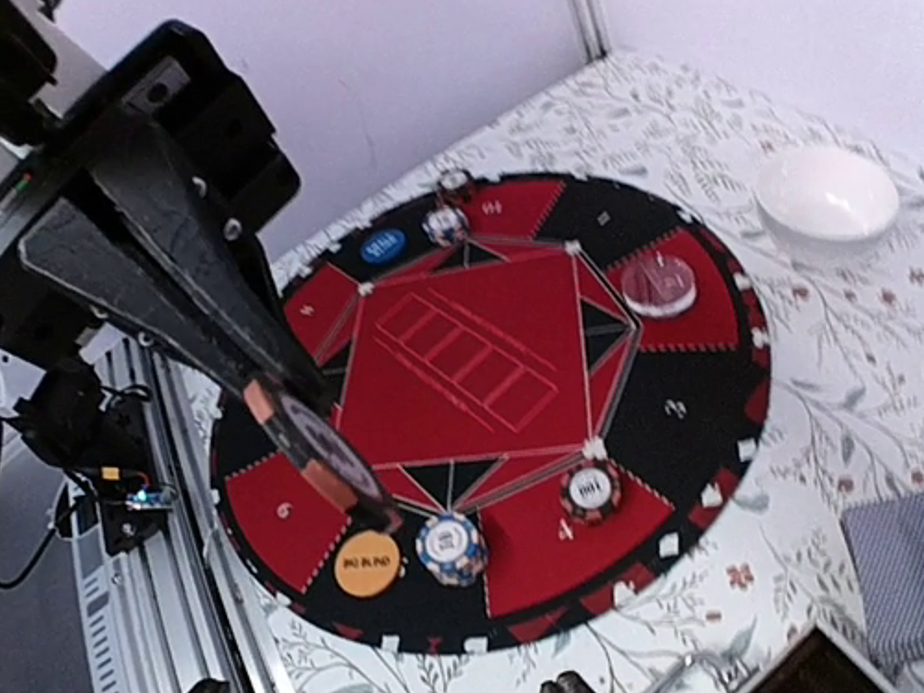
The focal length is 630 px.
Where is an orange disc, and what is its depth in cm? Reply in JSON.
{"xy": [366, 560], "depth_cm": 42.7}
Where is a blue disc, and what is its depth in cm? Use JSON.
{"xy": [379, 246], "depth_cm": 64.4}
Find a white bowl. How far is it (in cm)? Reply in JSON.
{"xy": [828, 189], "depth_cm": 40.3}
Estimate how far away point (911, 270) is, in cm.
36.7
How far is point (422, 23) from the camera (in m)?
0.67
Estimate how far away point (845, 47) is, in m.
0.42
